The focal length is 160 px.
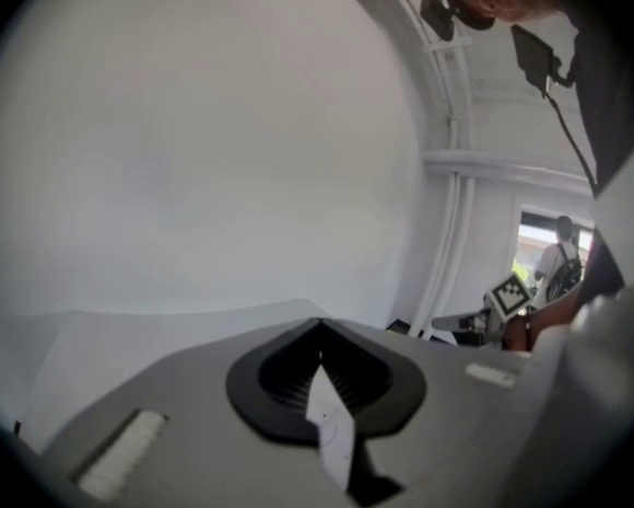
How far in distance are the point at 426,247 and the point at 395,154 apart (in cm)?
117.5

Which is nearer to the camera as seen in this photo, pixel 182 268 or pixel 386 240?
pixel 182 268

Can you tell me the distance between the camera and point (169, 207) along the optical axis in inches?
11.38

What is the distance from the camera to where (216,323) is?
38.0cm

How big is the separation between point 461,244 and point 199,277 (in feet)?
6.083

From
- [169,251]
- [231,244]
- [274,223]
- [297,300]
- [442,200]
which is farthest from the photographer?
[442,200]

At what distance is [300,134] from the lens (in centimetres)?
44.6

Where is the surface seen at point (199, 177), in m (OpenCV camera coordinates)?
(-0.276, -0.175, 0.314)

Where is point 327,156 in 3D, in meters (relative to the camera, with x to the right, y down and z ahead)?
(0.039, -0.357, 0.543)

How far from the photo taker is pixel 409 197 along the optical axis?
3.830 feet

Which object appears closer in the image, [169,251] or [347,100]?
[169,251]

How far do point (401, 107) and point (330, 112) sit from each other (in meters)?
0.785

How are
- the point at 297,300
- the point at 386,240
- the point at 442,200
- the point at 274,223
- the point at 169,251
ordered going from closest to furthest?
1. the point at 169,251
2. the point at 274,223
3. the point at 297,300
4. the point at 386,240
5. the point at 442,200

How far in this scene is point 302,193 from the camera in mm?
520

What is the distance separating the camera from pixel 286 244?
539 millimetres

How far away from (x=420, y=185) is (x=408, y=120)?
1.967 ft

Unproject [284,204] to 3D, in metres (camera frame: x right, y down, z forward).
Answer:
(-0.100, -0.154, 0.490)

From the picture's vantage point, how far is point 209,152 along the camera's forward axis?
30.8cm

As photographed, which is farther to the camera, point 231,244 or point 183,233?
point 231,244

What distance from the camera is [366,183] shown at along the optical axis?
0.743m

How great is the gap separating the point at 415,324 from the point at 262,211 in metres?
1.860

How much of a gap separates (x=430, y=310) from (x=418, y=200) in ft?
3.694

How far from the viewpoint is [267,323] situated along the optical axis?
17.62 inches
